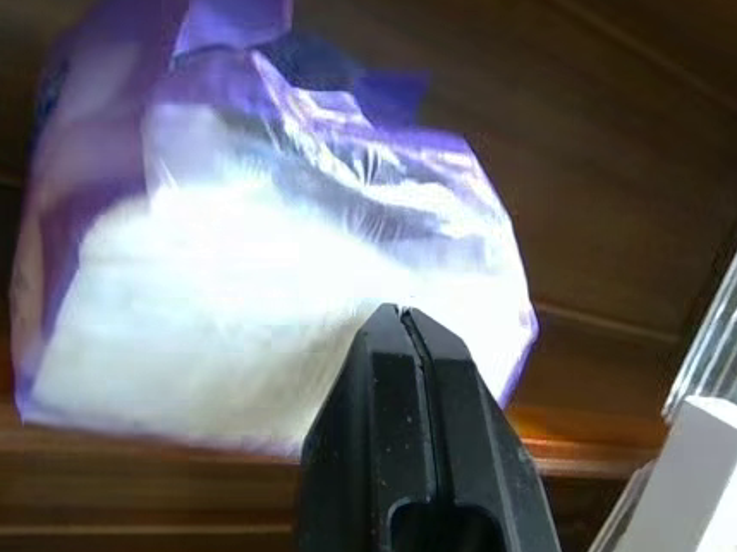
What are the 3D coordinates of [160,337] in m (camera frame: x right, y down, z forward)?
(-0.031, 0.009, 0.100)

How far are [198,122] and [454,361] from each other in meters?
0.05

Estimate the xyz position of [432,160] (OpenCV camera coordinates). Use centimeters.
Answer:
(1.2, -2.1, 12.5)

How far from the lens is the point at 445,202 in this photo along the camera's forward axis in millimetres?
122

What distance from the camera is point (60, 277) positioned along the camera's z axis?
9.7 centimetres

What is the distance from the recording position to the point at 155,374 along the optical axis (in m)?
0.10

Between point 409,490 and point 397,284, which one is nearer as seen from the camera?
point 409,490

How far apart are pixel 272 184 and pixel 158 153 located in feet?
0.06

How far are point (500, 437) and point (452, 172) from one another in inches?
2.39

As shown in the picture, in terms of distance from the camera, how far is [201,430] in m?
0.11

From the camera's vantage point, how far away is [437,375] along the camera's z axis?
9.0 centimetres

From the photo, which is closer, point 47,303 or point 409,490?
point 409,490

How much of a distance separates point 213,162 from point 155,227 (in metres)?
0.01

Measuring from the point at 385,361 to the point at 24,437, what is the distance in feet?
0.24

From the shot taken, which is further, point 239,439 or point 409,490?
point 239,439

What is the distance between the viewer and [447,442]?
0.250 ft

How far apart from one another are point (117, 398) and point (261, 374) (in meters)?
0.02

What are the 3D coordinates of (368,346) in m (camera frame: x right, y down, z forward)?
(0.000, 0.010, 0.095)

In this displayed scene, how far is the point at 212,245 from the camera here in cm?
9.9

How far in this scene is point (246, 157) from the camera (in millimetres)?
102

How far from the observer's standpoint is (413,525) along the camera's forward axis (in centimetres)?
7.0
